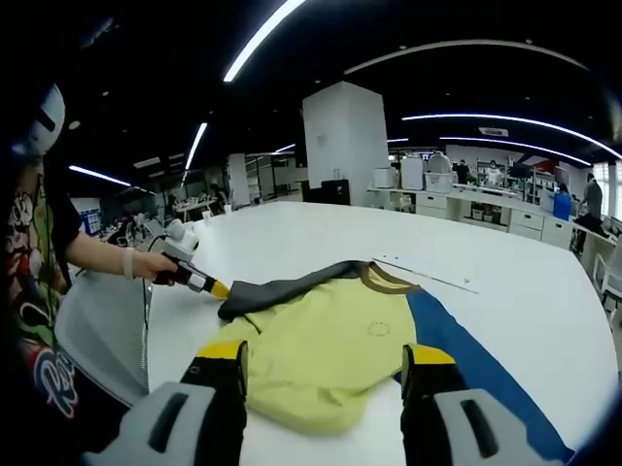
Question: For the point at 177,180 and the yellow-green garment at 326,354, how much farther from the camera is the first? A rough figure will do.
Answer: approximately 4626 millimetres

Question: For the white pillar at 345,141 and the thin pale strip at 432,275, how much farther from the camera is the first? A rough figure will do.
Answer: approximately 2225 millimetres

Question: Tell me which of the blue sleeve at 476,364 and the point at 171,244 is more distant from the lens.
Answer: the point at 171,244

